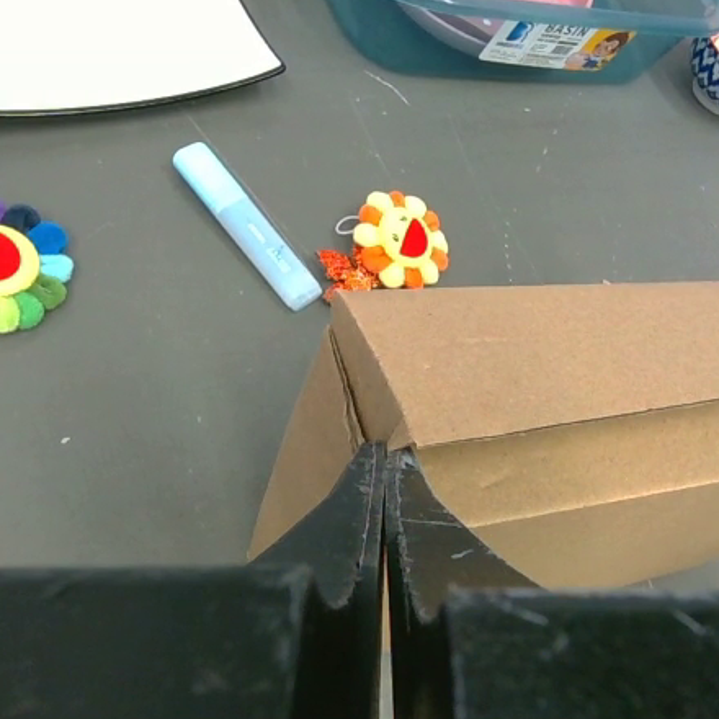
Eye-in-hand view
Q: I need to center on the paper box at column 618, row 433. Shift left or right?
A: Right
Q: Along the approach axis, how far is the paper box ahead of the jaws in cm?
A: 2.2 cm
